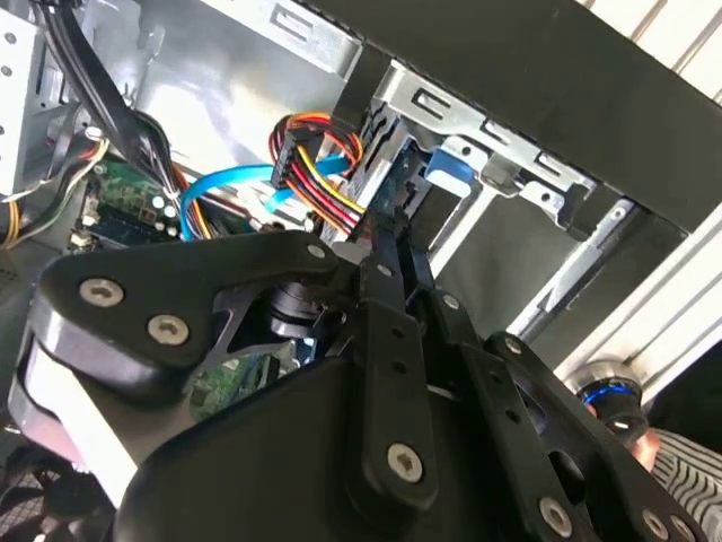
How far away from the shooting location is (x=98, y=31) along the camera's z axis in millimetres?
221

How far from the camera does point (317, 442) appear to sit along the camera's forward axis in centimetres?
6.8

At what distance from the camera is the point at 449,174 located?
155mm

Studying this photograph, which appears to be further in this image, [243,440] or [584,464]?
[584,464]

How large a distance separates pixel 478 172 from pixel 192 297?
117mm

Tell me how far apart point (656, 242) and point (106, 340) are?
0.170 metres

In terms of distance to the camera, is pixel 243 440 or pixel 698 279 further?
pixel 698 279

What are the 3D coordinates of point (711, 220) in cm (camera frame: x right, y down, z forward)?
(27.6, -3.8, 34.7)

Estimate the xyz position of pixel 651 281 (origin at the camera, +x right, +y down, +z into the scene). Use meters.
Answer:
(0.247, 0.011, 0.375)

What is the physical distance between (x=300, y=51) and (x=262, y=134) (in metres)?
0.187

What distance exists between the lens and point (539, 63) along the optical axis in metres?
0.127

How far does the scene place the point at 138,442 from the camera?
0.062 m

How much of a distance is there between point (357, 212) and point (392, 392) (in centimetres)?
10.3

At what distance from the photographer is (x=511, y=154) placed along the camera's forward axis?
146mm

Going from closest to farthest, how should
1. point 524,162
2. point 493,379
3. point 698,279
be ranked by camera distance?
point 493,379 < point 524,162 < point 698,279

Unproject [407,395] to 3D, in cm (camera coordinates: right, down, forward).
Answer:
(0.8, 2.2, 7.6)

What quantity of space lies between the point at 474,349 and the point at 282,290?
0.046 metres

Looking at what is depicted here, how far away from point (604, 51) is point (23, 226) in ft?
1.195

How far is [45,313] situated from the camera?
6.5cm

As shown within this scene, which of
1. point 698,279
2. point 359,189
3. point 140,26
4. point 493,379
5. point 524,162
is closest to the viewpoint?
point 493,379

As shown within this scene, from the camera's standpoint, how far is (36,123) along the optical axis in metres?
0.217

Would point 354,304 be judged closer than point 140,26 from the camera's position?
Yes

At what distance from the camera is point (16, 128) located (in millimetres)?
145
